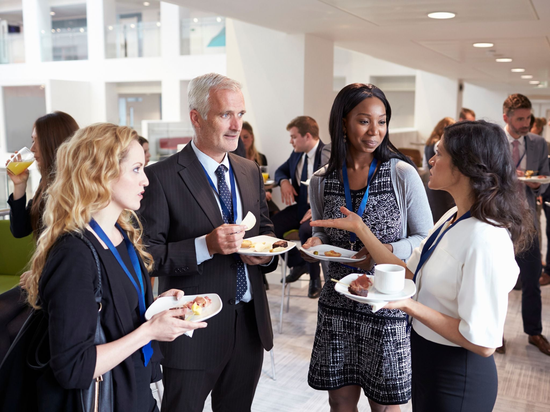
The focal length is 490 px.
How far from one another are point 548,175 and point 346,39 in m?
2.44

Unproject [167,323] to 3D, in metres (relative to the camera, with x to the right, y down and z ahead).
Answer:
(-0.26, 0.29, 1.19)

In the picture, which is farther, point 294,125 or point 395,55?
point 395,55

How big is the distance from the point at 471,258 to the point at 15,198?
212cm

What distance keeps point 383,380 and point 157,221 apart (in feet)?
3.15

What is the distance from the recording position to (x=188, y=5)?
335 cm

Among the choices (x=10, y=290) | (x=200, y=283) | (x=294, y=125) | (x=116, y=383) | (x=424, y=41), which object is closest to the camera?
(x=116, y=383)

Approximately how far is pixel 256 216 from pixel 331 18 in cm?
250

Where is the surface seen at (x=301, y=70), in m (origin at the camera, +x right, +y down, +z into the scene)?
(0.25, -1.29, 4.63)

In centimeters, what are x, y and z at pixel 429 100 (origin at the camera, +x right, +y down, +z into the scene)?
(329, -224, 1035)

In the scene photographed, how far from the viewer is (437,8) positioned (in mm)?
3320

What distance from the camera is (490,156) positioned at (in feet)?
4.29

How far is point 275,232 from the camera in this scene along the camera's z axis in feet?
14.7

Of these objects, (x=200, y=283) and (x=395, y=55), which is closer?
(x=200, y=283)

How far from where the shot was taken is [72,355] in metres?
1.06

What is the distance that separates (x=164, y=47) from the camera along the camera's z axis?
14.0 meters

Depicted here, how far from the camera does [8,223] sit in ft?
9.33

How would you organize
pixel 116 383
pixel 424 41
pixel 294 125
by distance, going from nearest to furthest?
pixel 116 383 → pixel 294 125 → pixel 424 41

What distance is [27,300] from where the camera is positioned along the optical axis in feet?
4.16

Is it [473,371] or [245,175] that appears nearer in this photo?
[473,371]

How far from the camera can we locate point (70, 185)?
117 cm

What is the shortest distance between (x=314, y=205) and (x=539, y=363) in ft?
7.57

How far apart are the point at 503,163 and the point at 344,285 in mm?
545
